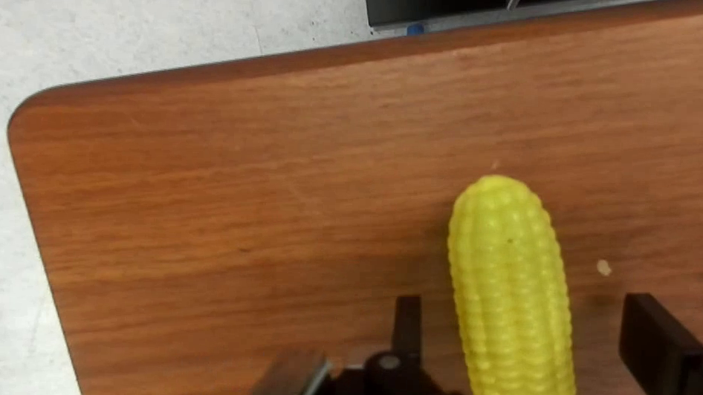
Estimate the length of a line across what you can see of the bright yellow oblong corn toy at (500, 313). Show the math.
True size ~ 3.6 cm
Opposite edges: (457, 320), (569, 303)
Apparent size = sqrt((569 - 457)**2 + (320 - 303)**2) = 113 px
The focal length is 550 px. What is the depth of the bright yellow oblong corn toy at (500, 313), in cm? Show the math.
Distance from the camera = focal length * true size / apparent size = 550 * 3.6 / 113 = 17.5 cm
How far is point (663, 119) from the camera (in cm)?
17.3
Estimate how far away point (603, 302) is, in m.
0.189
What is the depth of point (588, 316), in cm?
19.1
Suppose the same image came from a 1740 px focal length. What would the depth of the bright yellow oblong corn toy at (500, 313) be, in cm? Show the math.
Distance from the camera = focal length * true size / apparent size = 1740 * 3.6 / 113 = 55.4 cm
